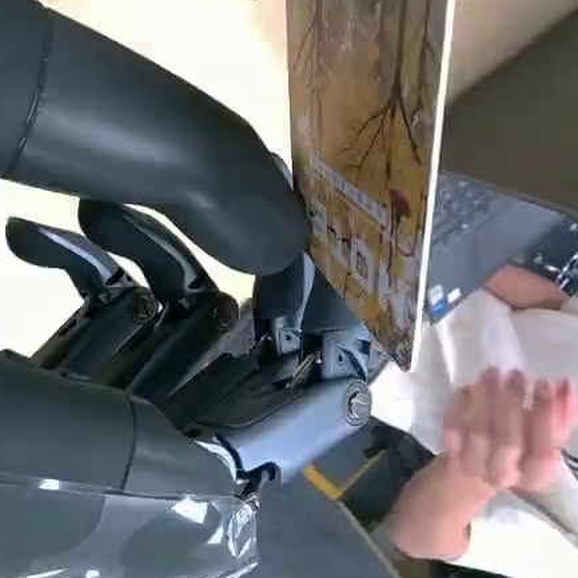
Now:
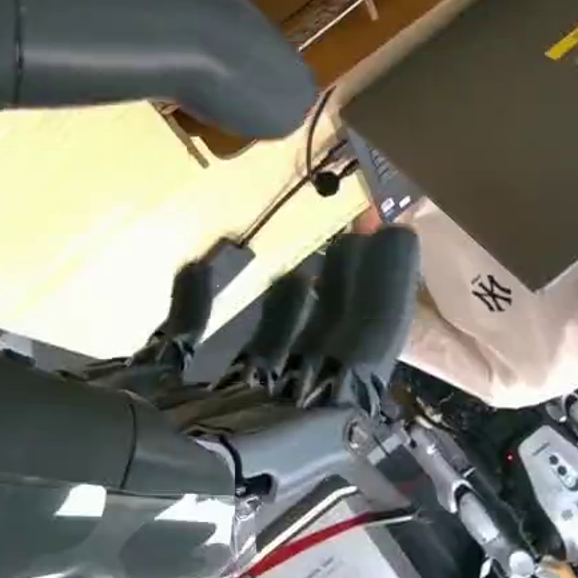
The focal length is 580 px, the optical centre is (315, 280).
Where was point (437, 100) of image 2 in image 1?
[497, 120]
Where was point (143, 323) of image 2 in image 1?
hidden
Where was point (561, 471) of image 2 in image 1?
out of view
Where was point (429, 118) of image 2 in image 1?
[491, 133]
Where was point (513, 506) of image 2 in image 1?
out of view
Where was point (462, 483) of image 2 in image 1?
out of view
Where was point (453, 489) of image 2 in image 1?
out of view
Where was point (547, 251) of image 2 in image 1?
out of view
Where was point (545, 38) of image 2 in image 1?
out of view
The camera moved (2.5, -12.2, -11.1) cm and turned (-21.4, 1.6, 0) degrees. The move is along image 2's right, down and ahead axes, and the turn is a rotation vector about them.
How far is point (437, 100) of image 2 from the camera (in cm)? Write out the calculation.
Same point in image 1: (497, 120)
Lens distortion: small
Corrected for the turn = (497, 120) rotated by (21.4, -1.6, 0) degrees = (514, -151)
Parallax in y = -151 - 100 = -251 px
Pixels from centre = -151 - 280 = -431 px
Depth = (focal length * move down - pixels from centre * move ahead) / parallax = (580 * (-12.2) - (-431) * (-11.1)) / (-251) = (-7076 - 4784.1) / (-251) = -11860.1 / (-251) = 47.3 cm
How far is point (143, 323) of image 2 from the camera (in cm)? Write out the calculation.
Same point in image 1: hidden, so can't triangulate
Estimated depth: about 59.1 cm
